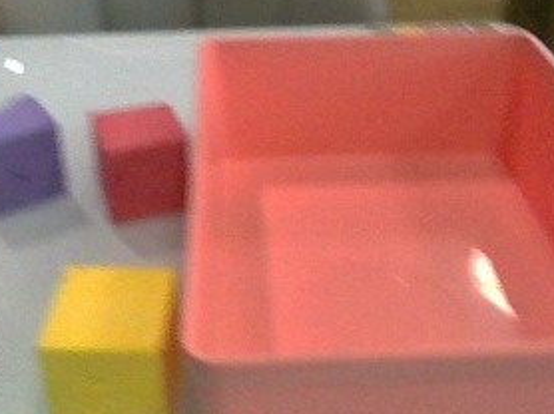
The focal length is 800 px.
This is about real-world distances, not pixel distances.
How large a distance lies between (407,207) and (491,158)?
100 millimetres

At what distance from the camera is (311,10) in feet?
3.28

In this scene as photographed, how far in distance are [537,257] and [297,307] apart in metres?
0.17

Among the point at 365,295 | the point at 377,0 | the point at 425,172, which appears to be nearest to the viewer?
the point at 365,295

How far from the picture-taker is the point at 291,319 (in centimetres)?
48.4

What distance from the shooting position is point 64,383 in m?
0.38

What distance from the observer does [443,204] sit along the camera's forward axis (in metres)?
0.58

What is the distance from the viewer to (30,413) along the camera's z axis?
0.42m

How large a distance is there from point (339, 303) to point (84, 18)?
0.65 metres

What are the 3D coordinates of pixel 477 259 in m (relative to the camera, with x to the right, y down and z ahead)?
(0.131, 0.034, 0.532)

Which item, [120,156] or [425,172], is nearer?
[120,156]

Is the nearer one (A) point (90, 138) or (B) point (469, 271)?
(B) point (469, 271)

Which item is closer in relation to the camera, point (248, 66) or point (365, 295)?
point (365, 295)

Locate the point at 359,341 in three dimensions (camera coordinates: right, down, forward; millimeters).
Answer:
(47, 77, 470)

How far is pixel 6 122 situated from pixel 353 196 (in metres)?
0.26

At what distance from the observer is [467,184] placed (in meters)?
0.60

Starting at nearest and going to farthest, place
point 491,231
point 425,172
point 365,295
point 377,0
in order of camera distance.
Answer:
point 365,295 < point 491,231 < point 425,172 < point 377,0

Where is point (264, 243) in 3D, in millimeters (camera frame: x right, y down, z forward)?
(-9, 25, 544)

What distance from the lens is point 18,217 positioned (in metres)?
0.57

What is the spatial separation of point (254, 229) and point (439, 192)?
143mm

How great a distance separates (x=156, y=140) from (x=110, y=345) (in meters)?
0.20

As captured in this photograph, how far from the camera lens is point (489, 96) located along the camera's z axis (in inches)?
24.00

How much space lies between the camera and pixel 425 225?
0.56 metres
